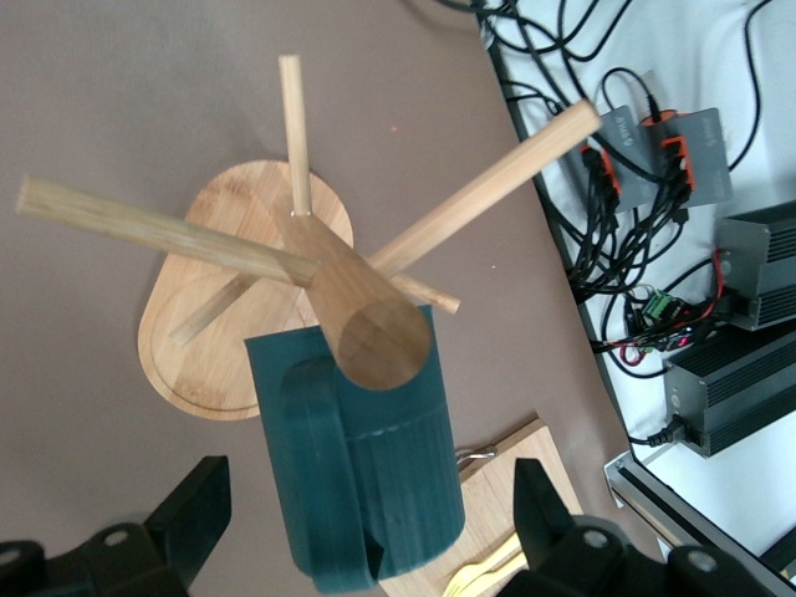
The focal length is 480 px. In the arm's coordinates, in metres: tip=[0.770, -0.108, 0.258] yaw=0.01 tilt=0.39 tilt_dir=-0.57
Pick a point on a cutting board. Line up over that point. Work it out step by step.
Cutting board: at (488, 484)
Where the gripper would land: (371, 485)
Gap right in the picture ≈ 0.188 m
Gap up in the picture ≈ -0.228 m
Picture right, in the arm's axes = (cos(yaw), sin(yaw)) = (cos(0.01), sin(0.01)) = (1.000, 0.010)
Picture up, in the arm's axes = (-sin(yaw), cos(yaw)) = (-0.010, 1.000)
Move = gap right · picture right + gap up · picture up = 0.188 · (1.000, 0.010) + (-0.228) · (-0.010, 1.000) = (0.190, -0.226) m
New position = tip + move = (0.770, -0.108) + (0.190, -0.226) = (0.960, -0.334) m
Distance to move = √(0.190² + (-0.226)²) = 0.295 m
Lined up to begin with (within 0.02 m)? 0.295 ≥ 0.02, so no
